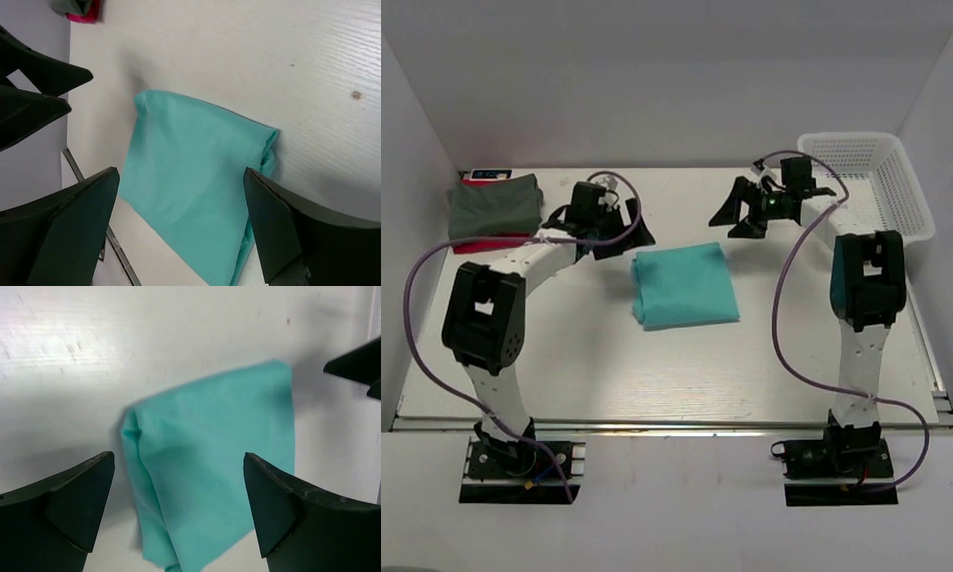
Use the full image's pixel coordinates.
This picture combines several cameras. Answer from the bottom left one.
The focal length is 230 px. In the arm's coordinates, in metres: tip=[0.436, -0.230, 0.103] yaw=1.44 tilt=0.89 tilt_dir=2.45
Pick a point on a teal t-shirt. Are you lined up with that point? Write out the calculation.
Teal t-shirt: pixel (214, 458)
Spot straight below the gripper: (143, 442)
Error right in the picture ≈ 0.078 m
Error up in the picture ≈ -0.027 m
Picture right, in the arm's axes = (cos(yaw), sin(yaw)) = (cos(1.44), sin(1.44)) = (0.130, 0.991)
Picture up, in the arm's axes = (-sin(yaw), cos(yaw)) = (-0.991, 0.130)
Move = error right · picture right + error up · picture up = 0.078 · (0.130, 0.991) + (-0.027) · (-0.991, 0.130) = (0.037, 0.074) m
New position = tip + move = (0.436, -0.230) + (0.037, 0.074) = (0.473, -0.156) m
Distance to move = √(0.037² + 0.074²) = 0.083 m
Lined up (within 0.02 m)? 0.083 ≥ 0.02, so no
